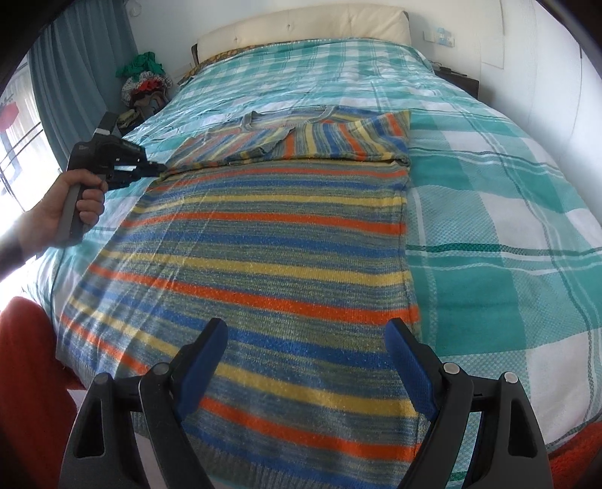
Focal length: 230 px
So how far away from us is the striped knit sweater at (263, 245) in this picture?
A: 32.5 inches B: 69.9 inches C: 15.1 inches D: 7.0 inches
D
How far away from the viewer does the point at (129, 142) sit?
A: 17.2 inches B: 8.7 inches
B
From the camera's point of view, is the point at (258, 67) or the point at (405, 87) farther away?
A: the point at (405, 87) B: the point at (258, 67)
B
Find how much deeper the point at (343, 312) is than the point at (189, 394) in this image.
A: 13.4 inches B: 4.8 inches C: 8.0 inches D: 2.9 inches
D
